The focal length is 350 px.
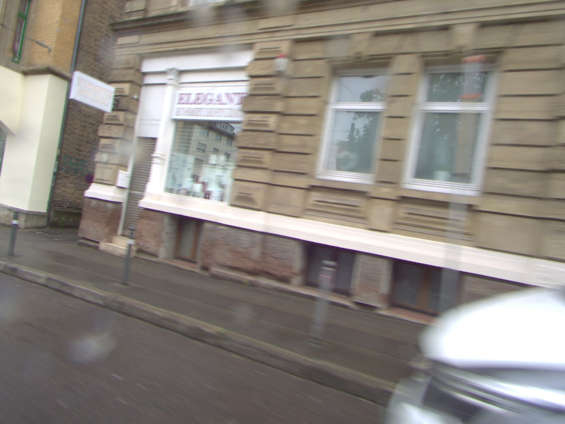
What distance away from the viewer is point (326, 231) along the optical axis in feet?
20.0

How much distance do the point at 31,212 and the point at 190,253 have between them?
614 centimetres

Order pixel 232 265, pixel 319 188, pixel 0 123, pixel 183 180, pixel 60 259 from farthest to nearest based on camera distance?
pixel 0 123, pixel 183 180, pixel 60 259, pixel 232 265, pixel 319 188

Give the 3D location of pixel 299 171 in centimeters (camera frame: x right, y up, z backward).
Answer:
(33, 72, -647)

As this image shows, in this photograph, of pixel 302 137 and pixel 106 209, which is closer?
pixel 302 137

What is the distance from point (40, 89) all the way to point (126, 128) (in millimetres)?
4433

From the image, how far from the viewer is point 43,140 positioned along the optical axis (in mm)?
10963

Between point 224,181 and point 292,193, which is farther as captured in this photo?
point 224,181

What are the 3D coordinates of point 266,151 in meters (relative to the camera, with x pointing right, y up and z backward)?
(-0.31, 1.12, -6.79)

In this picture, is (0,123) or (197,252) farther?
(0,123)

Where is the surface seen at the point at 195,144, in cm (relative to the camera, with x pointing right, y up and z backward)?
(-224, 168, -924)

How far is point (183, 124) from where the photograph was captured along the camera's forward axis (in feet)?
29.0

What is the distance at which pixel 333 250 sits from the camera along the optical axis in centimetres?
638

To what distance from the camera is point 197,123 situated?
8703 mm

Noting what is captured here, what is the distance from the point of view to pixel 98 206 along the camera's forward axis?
895 centimetres

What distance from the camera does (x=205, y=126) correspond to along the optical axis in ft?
31.5

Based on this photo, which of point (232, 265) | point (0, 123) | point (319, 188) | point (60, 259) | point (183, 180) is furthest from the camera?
point (0, 123)

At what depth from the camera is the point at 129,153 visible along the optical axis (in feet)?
29.6

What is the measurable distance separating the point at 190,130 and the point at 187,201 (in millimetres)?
2139

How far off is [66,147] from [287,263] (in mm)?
9185

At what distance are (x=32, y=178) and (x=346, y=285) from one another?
10036mm

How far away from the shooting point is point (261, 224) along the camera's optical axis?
21.5 feet

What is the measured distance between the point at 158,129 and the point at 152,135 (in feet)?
0.72
